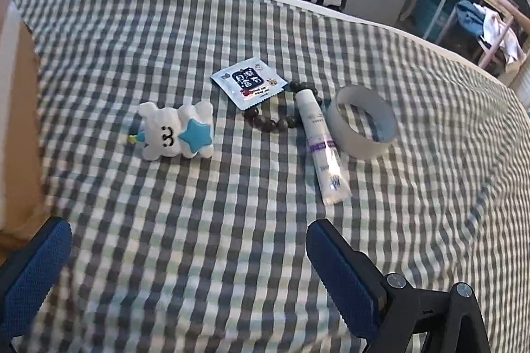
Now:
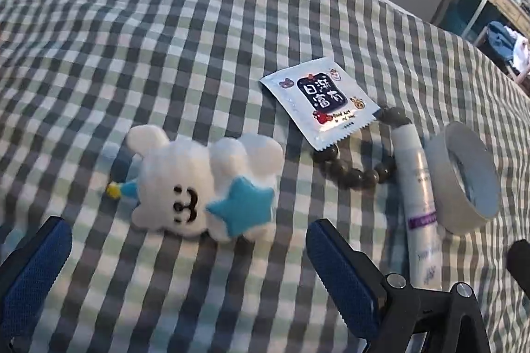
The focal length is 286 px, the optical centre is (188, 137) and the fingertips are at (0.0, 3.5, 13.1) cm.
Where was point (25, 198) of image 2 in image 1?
[79, 152]
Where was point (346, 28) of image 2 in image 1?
[272, 35]
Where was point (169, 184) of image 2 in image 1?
[159, 126]
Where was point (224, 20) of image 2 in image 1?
[188, 42]
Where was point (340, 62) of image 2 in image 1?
[264, 59]
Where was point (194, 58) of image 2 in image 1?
[170, 67]
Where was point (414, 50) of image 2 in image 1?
[328, 42]
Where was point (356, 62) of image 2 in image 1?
[277, 57]
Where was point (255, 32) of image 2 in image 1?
[208, 47]
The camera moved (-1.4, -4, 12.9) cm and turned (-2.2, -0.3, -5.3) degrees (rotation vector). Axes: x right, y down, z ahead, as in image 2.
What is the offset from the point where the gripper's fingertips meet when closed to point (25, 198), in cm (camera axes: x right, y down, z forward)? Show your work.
In image 1: (79, 152)
Lens distortion: too large to triangulate
Depth by eye ≈ 14.1 cm
Right of the camera ≈ -9.2 cm
Down from the camera ≈ 3.4 cm
From the fingertips = (right, down, depth) − fingertips = (-9.2, 3.4, 14.1) − (0.0, 3.5, 13.1) = (-9.2, -0.1, 1.0) cm
If I closed now, would that point be between the fingertips? no
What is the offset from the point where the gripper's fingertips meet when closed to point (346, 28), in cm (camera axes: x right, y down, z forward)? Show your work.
In image 1: (272, 35)
Lens distortion: too large to triangulate
Depth by eye ≈ 20.6 cm
Right of the camera ≈ 13.6 cm
Down from the camera ≈ -9.4 cm
From the fingertips = (right, down, depth) − fingertips = (13.6, -9.4, 20.6) − (0.0, 3.5, 13.1) = (13.6, -12.9, 7.5) cm
If I closed now, would that point be between the fingertips? no
